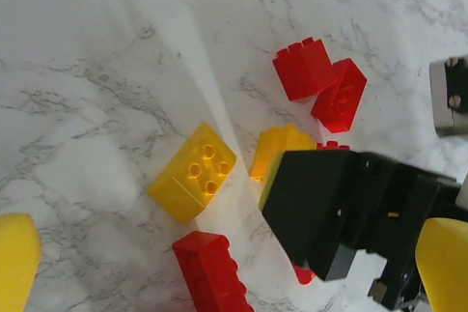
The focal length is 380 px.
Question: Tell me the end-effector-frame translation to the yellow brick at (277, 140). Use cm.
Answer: 4 centimetres right, 8 centimetres down, 17 centimetres forward

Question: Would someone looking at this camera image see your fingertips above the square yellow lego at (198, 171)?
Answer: no

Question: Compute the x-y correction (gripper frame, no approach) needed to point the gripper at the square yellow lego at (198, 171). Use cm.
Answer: 2 centimetres left, 7 centimetres down

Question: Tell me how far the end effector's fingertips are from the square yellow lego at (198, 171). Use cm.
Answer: 14 centimetres

